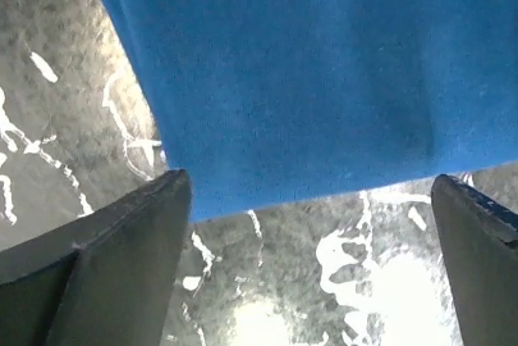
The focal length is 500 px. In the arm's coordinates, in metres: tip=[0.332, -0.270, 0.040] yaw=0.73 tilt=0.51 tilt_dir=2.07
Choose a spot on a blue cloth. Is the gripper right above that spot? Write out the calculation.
Blue cloth: pixel (357, 0)
Spot straight below the gripper: (304, 157)
Gap right in the picture ≈ 0.016 m
Gap up in the picture ≈ 0.052 m
Picture right, in the arm's axes = (cos(yaw), sin(yaw)) = (cos(0.73), sin(0.73)) = (0.745, 0.667)
Picture up, in the arm's axes = (-sin(yaw), cos(yaw)) = (-0.667, 0.745)
Move = gap right · picture right + gap up · picture up = 0.016 · (0.745, 0.667) + 0.052 · (-0.667, 0.745) = (-0.023, 0.049) m
New position = tip + move = (0.332, -0.270) + (-0.023, 0.049) = (0.309, -0.221) m
Distance to move = √((-0.023)² + 0.049²) = 0.054 m
Lined up (within 0.02 m)? 0.054 ≥ 0.02, so no
